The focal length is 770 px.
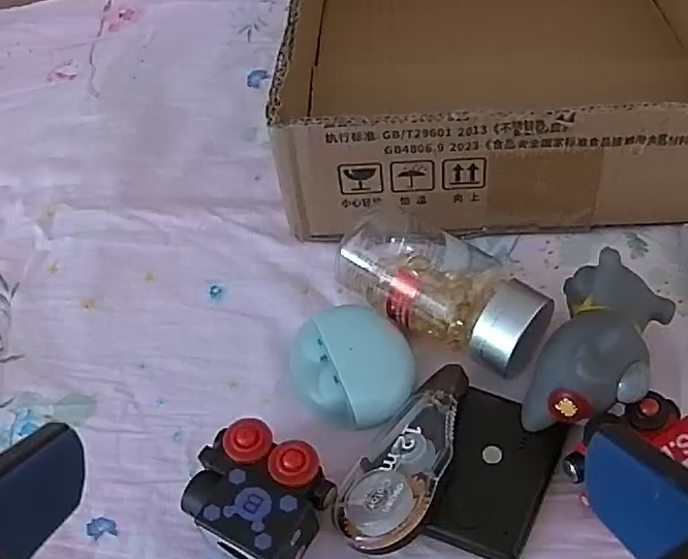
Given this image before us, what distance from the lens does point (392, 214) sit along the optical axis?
0.348 metres

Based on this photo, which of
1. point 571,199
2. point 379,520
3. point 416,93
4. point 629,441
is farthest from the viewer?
point 416,93

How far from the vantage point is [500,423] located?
1.012 ft

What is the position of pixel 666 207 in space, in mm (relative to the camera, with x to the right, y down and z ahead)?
(163, -35, 363)

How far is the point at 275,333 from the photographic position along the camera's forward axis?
0.356 meters

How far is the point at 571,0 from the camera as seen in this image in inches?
19.92

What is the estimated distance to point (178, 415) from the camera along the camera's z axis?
32.9cm

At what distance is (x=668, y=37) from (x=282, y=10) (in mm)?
275

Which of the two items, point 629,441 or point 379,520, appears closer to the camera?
point 629,441

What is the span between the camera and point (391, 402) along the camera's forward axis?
0.310 metres

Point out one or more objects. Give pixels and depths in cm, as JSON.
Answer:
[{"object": "pink cloth", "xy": [36, 227], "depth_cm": 40.5}]

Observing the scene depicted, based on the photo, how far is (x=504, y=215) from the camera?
14.58 inches

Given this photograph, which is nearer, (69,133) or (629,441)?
(629,441)

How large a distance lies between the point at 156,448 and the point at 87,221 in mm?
148

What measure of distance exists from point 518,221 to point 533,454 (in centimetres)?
12.5

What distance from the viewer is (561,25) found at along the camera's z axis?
0.485 metres

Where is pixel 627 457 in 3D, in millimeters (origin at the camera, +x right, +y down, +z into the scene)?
(49, 31, 124)
